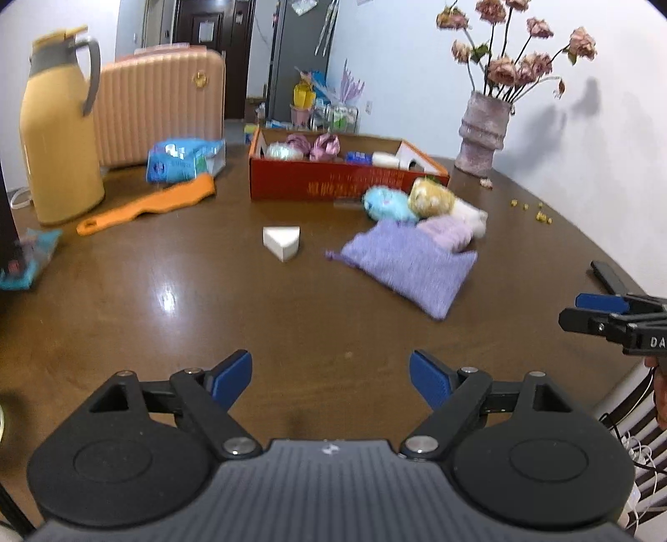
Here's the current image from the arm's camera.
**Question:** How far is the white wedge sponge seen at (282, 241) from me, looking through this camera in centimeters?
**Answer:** 34.4 cm

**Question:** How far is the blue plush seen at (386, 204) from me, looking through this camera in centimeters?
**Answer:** 42.9 cm

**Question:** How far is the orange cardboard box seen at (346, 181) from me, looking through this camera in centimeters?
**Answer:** 46.1 cm

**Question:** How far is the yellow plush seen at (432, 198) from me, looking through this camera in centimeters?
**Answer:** 40.6 cm

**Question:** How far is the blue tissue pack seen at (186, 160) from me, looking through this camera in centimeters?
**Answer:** 46.8 cm

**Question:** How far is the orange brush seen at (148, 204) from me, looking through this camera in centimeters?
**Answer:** 41.0 cm

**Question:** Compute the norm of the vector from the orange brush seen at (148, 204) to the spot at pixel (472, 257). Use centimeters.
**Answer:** 45.7 cm

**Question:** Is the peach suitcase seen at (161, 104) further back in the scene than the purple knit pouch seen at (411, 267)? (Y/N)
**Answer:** Y

